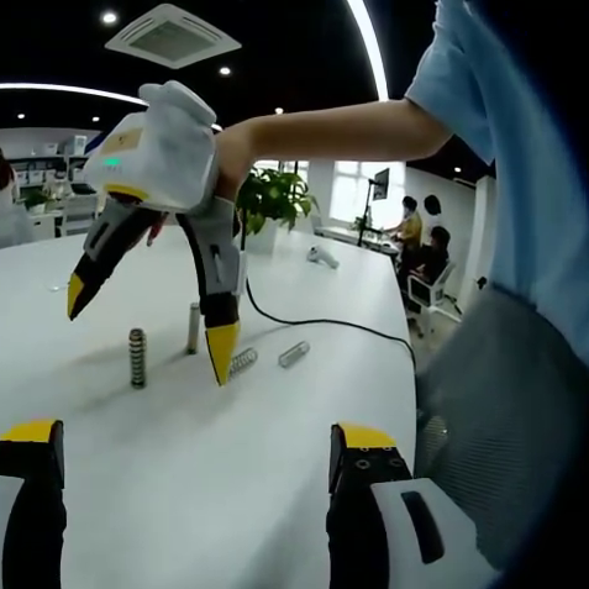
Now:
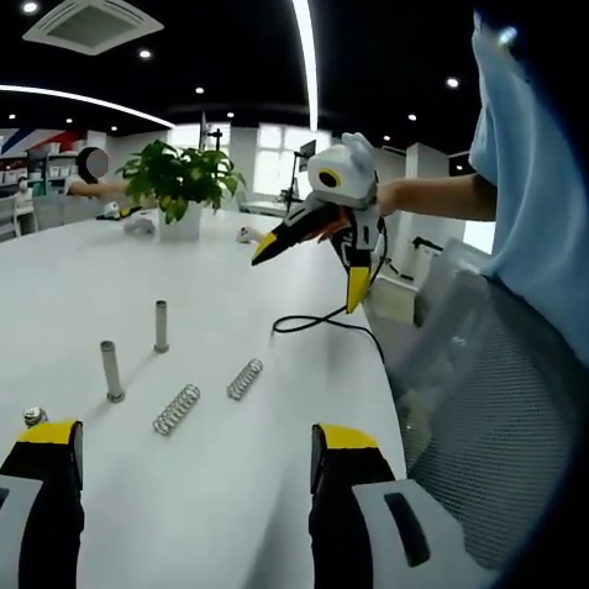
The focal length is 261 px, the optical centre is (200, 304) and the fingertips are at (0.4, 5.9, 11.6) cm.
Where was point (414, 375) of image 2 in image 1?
[436, 382]
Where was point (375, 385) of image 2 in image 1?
[402, 386]
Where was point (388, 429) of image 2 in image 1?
[406, 428]
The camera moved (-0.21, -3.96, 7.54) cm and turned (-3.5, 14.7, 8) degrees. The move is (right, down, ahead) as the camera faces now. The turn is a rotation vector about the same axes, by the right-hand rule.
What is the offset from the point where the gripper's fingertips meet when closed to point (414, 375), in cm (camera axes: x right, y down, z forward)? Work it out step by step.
Same point in image 1: (436, 382)
Lens distortion: too large to triangulate
Estimated depth ≈ 22.0 cm
Right of the camera ≈ 25.0 cm
Down from the camera ≈ 8.4 cm
From the fingertips = (right, down, depth) − fingertips = (25.0, 8.4, 22.0) − (0.4, 5.9, 11.6) = (24.6, 2.5, 10.4) cm
Between the fingers? no
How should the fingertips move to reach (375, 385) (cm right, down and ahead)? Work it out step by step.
Same point in image 1: (402, 386)
Lens distortion: too large to triangulate
Estimated depth ≈ 23.5 cm
Right of the camera ≈ 19.8 cm
Down from the camera ≈ 9.2 cm
From the fingertips = (right, down, depth) − fingertips = (19.8, 9.2, 23.5) − (0.4, 5.9, 11.6) = (19.4, 3.3, 11.9) cm
Between the fingers? no
